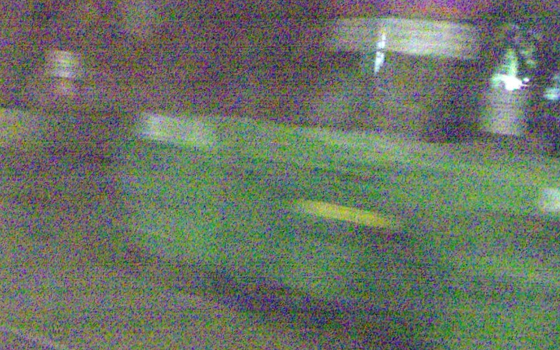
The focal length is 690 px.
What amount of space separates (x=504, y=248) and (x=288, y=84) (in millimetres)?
32153

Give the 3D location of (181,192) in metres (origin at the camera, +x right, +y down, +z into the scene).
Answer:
(-0.79, 0.14, 5.46)

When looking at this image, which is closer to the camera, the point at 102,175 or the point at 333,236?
the point at 333,236

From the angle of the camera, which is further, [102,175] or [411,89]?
[102,175]

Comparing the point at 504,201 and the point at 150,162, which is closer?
the point at 504,201

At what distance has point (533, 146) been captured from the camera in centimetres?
2123

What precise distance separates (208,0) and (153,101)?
17.8 ft

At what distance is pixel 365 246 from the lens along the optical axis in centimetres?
505

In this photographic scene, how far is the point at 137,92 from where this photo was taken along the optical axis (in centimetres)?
3005

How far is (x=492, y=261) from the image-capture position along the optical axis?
4.35 m

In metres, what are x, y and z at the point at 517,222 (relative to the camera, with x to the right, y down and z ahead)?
(1.33, 0.25, 4.29)

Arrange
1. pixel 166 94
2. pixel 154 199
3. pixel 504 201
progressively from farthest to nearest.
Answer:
1. pixel 166 94
2. pixel 154 199
3. pixel 504 201

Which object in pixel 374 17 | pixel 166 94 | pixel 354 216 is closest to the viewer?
pixel 354 216

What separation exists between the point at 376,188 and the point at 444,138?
1871 centimetres

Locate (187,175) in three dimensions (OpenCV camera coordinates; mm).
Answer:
(-738, 2, 5426)

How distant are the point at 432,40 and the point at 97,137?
22.0 m

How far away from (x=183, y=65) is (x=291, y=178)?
27.2 metres

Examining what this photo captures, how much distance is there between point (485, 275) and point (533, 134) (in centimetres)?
1829

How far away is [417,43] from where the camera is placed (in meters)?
6.38

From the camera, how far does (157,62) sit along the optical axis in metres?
30.5

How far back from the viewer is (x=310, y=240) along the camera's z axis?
5216 millimetres

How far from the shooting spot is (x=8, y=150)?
1521cm

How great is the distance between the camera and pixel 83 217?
28.4 feet
